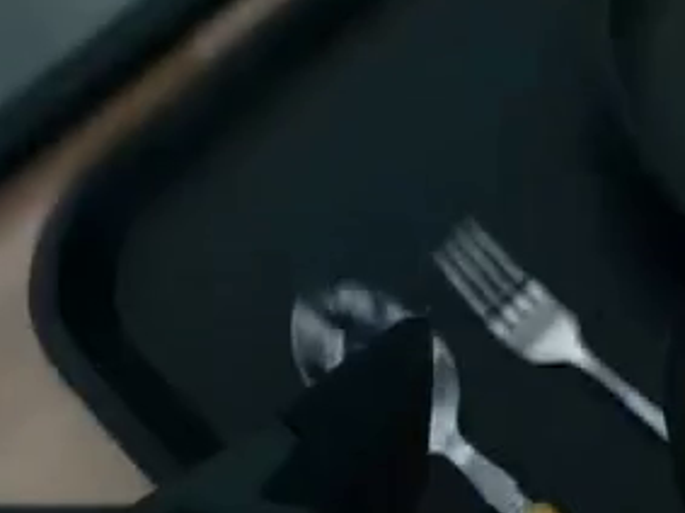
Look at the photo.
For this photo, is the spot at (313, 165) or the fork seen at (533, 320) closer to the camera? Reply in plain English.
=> the fork seen at (533, 320)
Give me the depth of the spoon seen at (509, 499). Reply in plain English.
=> The depth is 23.1cm.
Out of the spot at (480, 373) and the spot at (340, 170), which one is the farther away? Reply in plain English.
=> The spot at (340, 170) is the more distant one.
